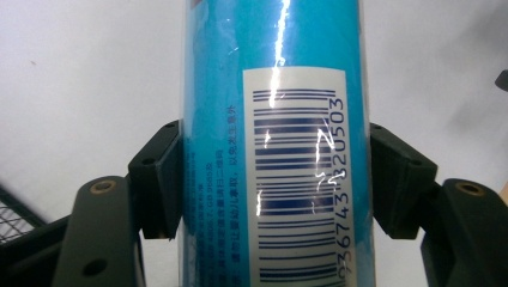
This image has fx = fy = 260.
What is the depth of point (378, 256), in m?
0.208
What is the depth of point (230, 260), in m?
0.068
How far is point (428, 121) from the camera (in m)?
0.219
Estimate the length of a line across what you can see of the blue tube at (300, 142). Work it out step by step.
True size ≈ 5.5 cm
Opposite edges: (185, 142), (367, 142)
Size in the image = 367 − 185 = 182 px
